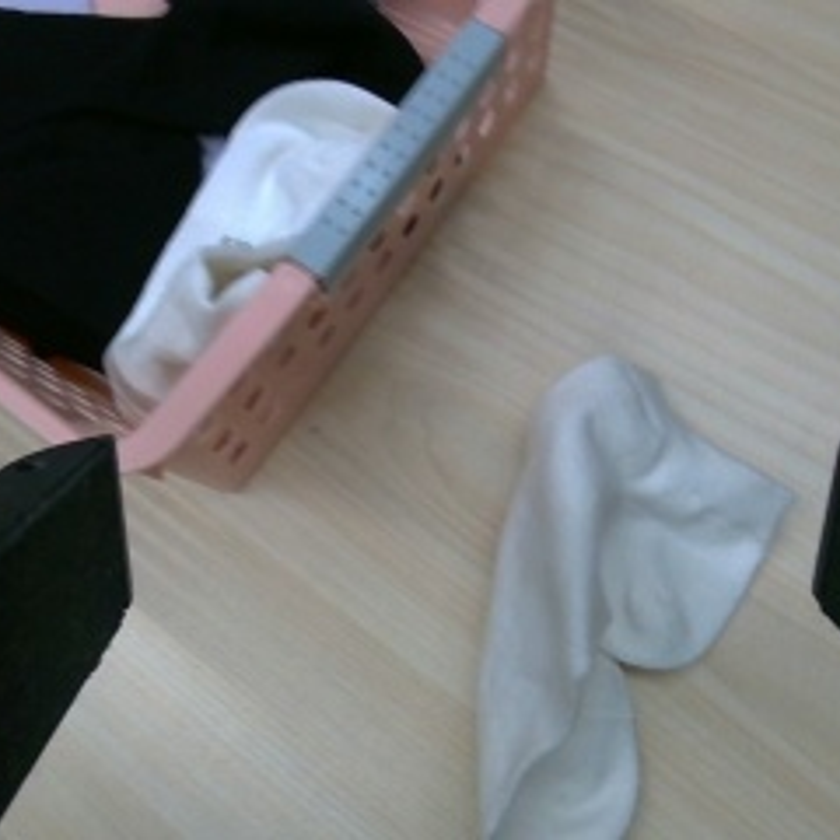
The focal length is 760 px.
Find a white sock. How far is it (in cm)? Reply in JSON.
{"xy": [638, 526], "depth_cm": 22.9}
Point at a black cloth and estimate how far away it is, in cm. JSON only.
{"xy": [89, 96], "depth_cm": 26.4}
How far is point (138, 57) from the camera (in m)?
0.27
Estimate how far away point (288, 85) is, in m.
0.25
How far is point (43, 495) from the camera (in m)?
0.07
